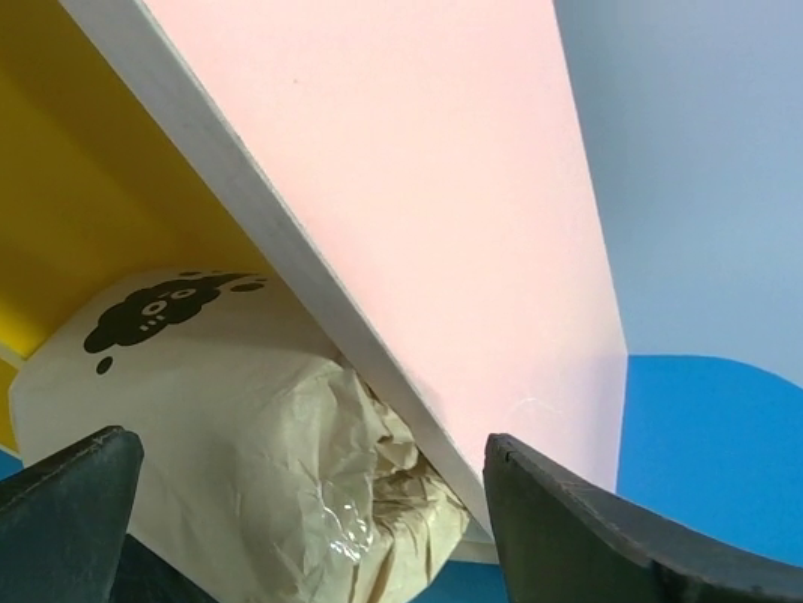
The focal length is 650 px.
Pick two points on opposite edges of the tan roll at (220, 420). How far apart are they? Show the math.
Real size ≈ 14.5 cm
Edges: (74, 315), (436, 575)
Size in the image = √((436 - 74)² + (575 - 315)²) = 446 px
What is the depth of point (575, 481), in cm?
11.0
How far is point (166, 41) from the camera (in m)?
0.086
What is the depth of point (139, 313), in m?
0.202
